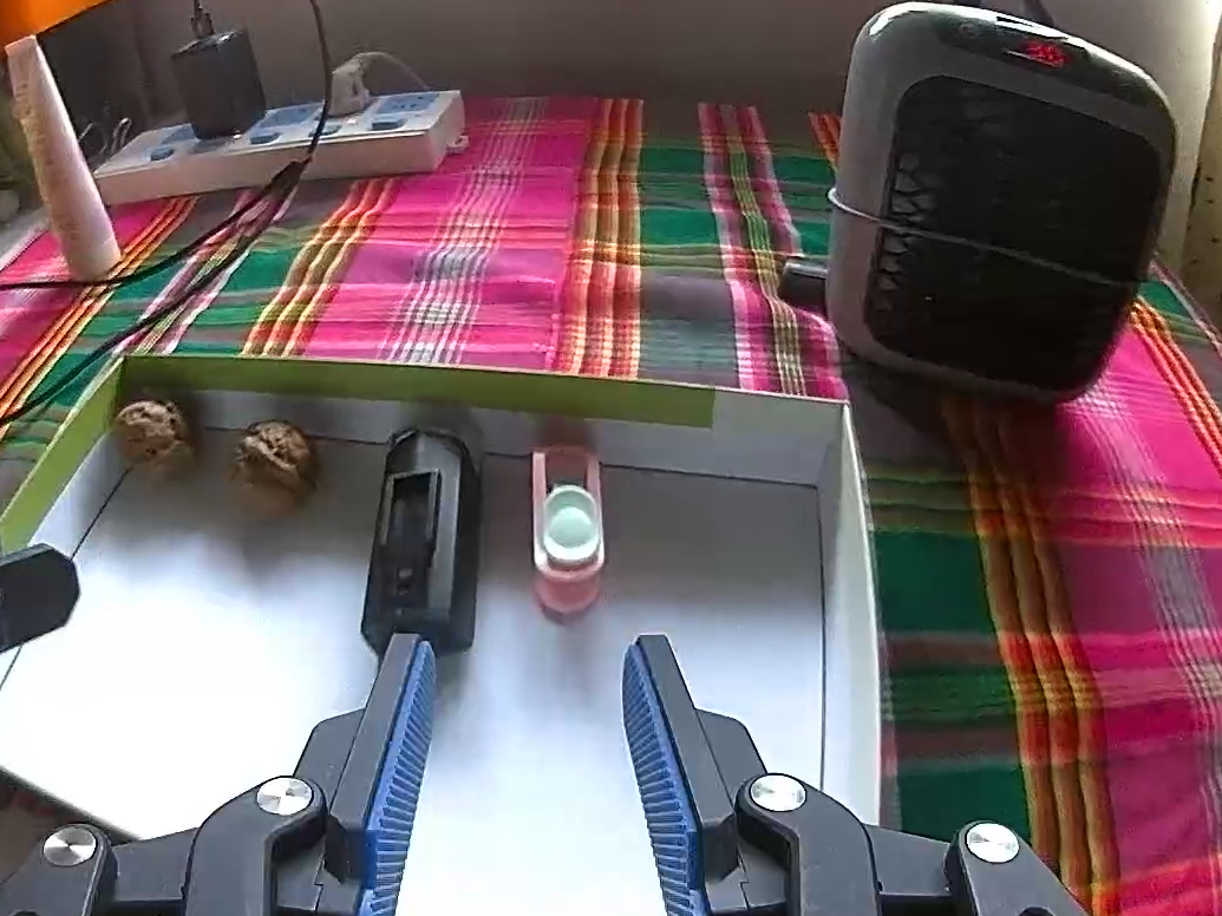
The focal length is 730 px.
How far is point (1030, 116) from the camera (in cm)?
15.4
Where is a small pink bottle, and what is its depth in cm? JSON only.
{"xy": [569, 516], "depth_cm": 18.1}
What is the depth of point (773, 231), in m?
0.312
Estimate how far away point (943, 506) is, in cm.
20.1
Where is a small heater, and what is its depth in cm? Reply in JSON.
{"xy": [1001, 164], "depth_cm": 16.7}
